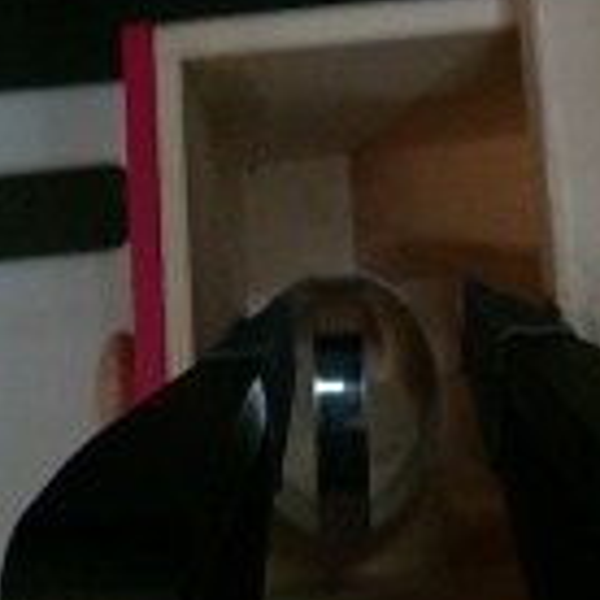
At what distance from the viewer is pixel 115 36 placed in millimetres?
236

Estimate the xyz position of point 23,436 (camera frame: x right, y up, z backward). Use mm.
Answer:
(-89, -33, -228)

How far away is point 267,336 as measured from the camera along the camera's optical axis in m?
0.121

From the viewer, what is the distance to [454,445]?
0.218m

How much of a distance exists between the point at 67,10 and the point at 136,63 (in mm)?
111

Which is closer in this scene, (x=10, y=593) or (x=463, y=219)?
(x=10, y=593)

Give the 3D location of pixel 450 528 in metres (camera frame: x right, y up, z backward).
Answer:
(0.048, -0.054, -0.216)

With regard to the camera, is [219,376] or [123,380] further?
[123,380]

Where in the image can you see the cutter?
(367,410)

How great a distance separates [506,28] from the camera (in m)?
0.142

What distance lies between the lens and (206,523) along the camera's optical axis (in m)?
0.080

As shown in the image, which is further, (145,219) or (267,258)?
(267,258)

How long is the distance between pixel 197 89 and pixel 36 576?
0.338 feet

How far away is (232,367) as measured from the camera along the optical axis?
0.361ft

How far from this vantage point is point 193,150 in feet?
0.497

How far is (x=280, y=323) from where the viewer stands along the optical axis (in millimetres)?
129

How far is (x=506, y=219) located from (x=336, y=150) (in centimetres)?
5.9

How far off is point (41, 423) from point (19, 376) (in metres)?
0.014
